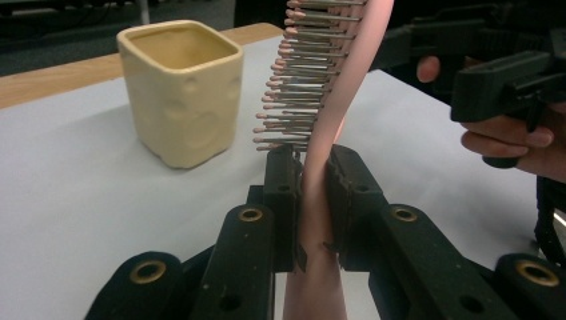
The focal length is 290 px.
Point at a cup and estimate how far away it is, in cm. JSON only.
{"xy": [182, 59], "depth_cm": 29.0}
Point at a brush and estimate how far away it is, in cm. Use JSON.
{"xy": [335, 30], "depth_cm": 8.8}
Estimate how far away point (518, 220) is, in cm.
33.1
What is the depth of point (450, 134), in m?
0.435
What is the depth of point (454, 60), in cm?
19.2
